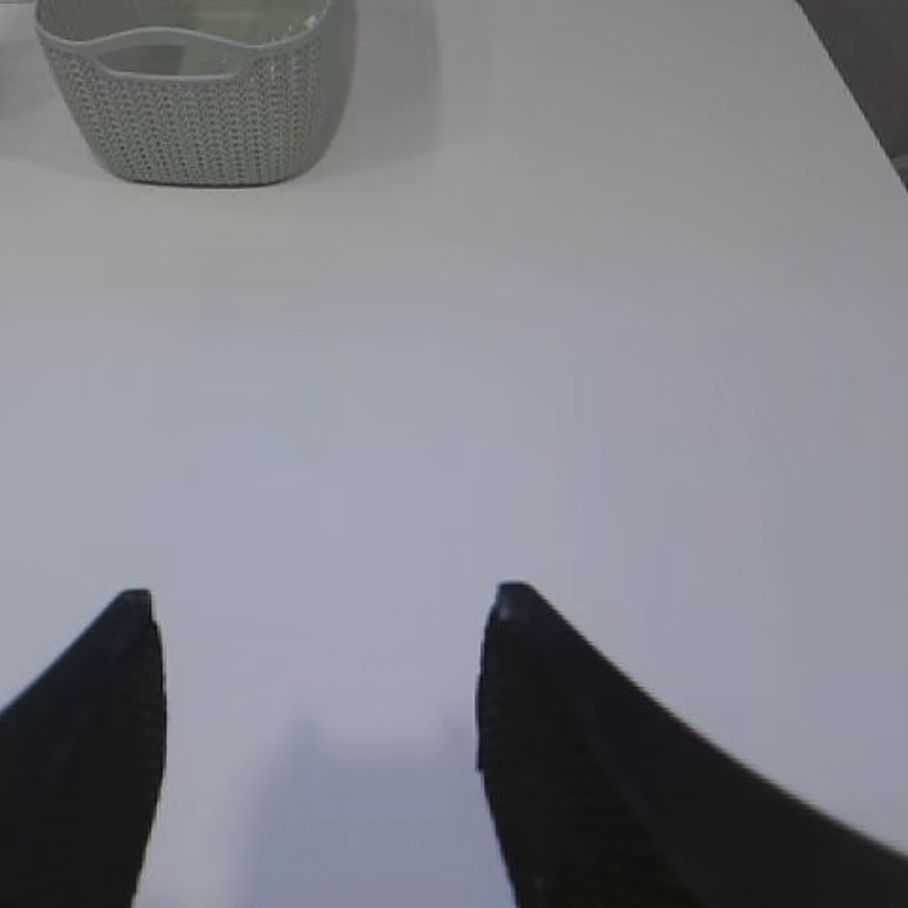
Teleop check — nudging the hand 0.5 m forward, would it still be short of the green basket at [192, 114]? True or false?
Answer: false
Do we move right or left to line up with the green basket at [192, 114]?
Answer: left
